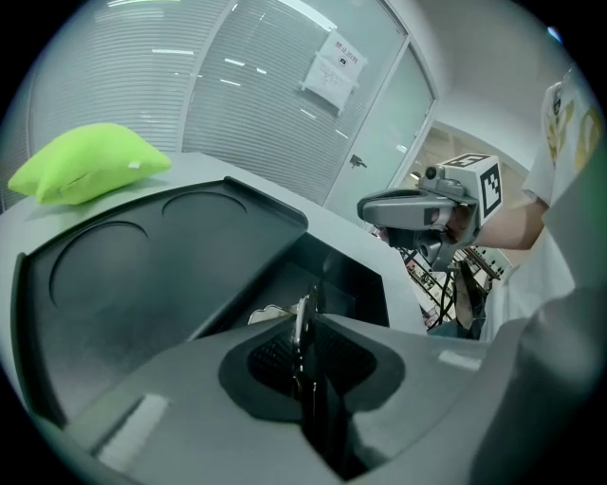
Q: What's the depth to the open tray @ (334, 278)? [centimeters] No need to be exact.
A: approximately 19 cm
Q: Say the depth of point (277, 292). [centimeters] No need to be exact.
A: approximately 15 cm
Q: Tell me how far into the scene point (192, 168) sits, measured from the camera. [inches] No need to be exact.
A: approximately 14 in
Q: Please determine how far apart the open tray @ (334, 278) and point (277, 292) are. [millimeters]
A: approximately 80 mm
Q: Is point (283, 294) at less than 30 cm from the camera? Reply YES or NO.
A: YES
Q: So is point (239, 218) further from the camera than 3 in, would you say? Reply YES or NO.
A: YES
